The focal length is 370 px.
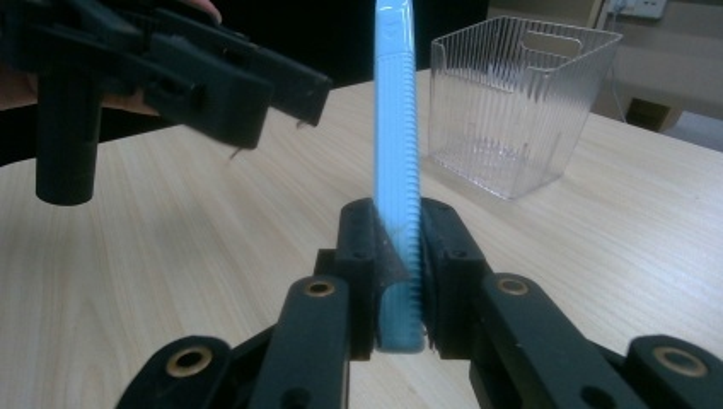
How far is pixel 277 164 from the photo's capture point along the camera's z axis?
34.7cm

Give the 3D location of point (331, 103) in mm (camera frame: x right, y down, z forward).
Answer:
(-37, -128, 471)

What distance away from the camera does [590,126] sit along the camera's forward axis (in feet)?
1.360

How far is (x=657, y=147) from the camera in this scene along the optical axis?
37.5 cm

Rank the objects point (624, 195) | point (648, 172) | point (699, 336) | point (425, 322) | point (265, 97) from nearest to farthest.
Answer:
point (425, 322), point (265, 97), point (699, 336), point (624, 195), point (648, 172)

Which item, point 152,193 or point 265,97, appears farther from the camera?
point 152,193

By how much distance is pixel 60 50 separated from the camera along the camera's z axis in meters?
0.131

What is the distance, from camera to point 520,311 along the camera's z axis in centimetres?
6.1

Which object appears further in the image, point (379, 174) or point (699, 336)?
point (699, 336)

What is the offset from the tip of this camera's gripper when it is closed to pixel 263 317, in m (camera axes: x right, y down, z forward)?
(-0.063, 0.057, 0.095)

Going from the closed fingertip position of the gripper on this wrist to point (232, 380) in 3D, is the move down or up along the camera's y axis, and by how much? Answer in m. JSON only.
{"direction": "down", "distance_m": 0.020}

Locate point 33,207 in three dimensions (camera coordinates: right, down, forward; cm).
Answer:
(-26.1, 0.2, 29.4)

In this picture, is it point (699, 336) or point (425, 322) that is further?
point (699, 336)

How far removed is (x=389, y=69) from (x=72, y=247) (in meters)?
0.268

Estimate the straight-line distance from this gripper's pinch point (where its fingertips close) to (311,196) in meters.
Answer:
0.198

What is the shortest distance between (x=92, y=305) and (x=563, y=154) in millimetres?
349

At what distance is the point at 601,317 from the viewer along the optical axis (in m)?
0.205

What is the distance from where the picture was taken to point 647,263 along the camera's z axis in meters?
0.239

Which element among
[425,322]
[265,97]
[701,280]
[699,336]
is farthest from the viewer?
[701,280]

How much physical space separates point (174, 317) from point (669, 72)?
171.4 cm

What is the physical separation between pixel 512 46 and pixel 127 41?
0.318 metres

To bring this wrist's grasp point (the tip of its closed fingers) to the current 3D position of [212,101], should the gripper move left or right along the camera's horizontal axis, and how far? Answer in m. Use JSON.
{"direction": "left", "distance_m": 0.058}

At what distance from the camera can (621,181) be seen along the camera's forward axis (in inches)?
12.65

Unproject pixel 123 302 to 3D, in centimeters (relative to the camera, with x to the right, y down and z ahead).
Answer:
(-13.9, 5.8, 21.6)

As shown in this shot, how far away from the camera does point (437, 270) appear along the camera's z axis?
73mm

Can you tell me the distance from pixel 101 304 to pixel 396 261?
0.703ft

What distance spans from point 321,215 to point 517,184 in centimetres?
15.4
